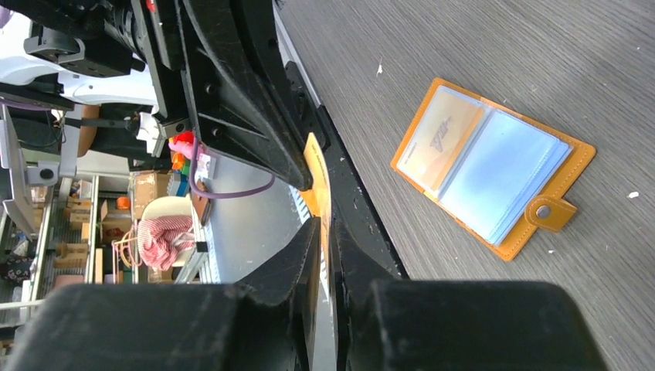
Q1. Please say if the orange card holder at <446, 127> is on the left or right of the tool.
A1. right

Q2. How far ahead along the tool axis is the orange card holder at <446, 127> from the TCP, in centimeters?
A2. 16

